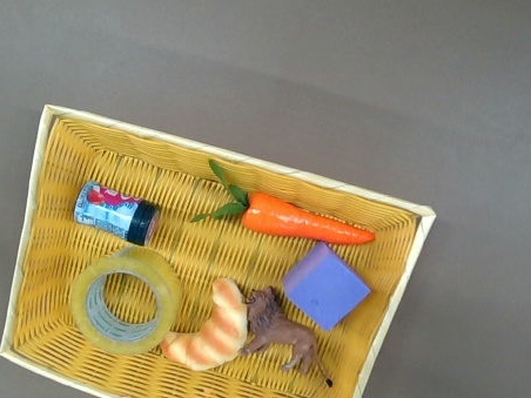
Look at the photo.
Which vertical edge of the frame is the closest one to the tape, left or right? left
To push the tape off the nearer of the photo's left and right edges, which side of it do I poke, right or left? right
